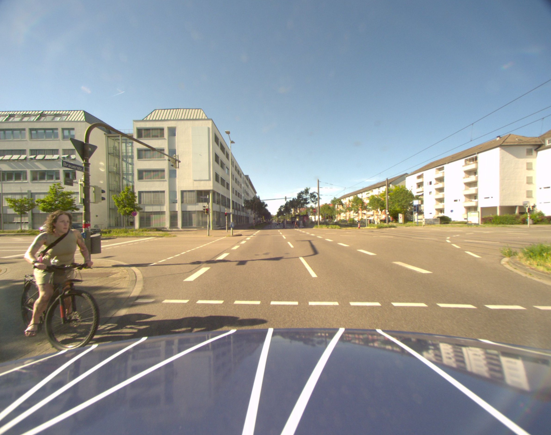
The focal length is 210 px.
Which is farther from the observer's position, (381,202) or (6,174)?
(381,202)

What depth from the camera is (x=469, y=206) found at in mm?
48116

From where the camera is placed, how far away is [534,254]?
5990 mm

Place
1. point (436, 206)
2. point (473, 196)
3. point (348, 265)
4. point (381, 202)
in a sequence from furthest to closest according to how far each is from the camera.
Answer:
1. point (381, 202)
2. point (436, 206)
3. point (473, 196)
4. point (348, 265)

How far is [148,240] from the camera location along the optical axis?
18.8 m

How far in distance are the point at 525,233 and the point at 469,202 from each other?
114 ft

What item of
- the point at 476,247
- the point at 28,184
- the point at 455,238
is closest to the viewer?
the point at 476,247

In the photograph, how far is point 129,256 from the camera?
34.4 feet

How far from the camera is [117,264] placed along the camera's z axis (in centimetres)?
847

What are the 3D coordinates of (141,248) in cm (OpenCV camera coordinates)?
(-886, 206, 1358)

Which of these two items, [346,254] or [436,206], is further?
[436,206]

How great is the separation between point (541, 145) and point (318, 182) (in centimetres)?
4318

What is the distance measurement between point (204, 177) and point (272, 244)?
83.5 feet

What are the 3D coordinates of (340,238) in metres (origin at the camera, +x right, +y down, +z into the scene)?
(5.28, 1.74, 17.45)

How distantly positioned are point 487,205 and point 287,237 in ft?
157

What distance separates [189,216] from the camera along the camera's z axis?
35.6 meters

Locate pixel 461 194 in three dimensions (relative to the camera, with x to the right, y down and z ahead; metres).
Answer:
(42.06, -5.15, 49.07)

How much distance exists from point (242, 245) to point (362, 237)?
10137 mm

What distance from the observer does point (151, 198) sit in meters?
35.2

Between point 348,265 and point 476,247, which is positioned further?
point 476,247

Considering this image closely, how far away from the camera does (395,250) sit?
10.5 meters

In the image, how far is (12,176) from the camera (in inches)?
1437

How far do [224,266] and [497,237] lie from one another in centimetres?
2006
